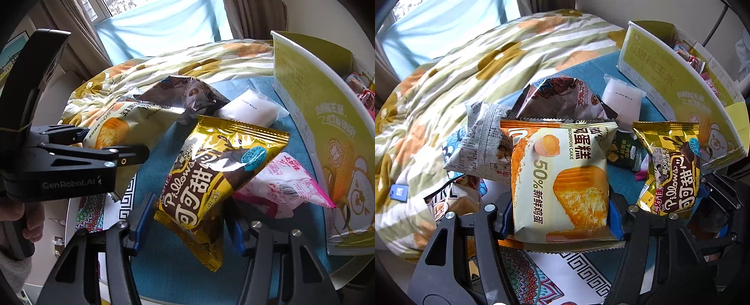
depth from camera for the brown packet near (187, 93)
A: 0.324 m
B: 0.171 m
B
Hey, which is nearer the camera, pixel (265, 161) or the blue cloth near (164, 269)?
A: pixel (265, 161)
B: the blue cloth near (164, 269)
A
Compare the depth of pixel (94, 200) and pixel (202, 237); which is closer to the camera?
A: pixel (94, 200)
B: pixel (202, 237)
B
Straight-line distance, the blue cloth near (164, 269) to the brown packet near (187, 93)?
A: 0.324 m
B: 0.216 m
C: 0.486 m
B
